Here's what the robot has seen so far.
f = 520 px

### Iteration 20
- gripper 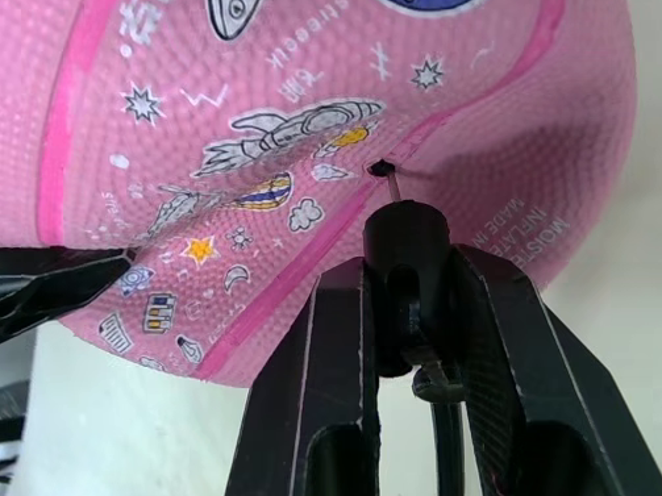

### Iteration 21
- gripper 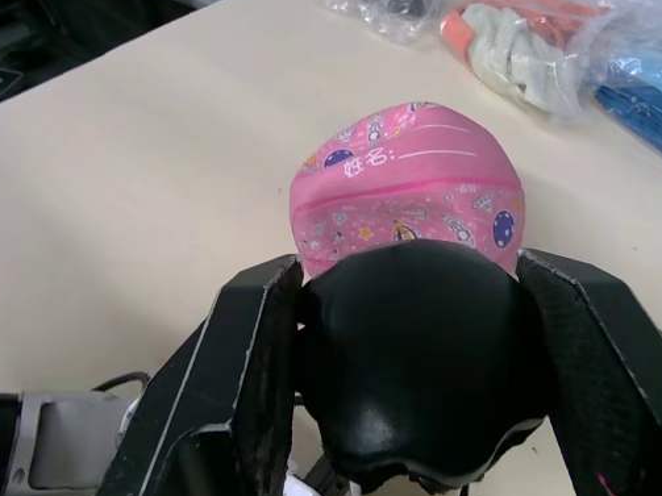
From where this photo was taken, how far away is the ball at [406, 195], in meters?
0.323

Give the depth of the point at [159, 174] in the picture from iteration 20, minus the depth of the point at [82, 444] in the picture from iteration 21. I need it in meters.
-0.208

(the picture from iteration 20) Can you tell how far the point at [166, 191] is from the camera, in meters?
0.088

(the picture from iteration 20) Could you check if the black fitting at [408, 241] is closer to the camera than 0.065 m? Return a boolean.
false

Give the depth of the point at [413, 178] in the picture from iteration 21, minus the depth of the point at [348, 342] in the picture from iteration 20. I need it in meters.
0.249

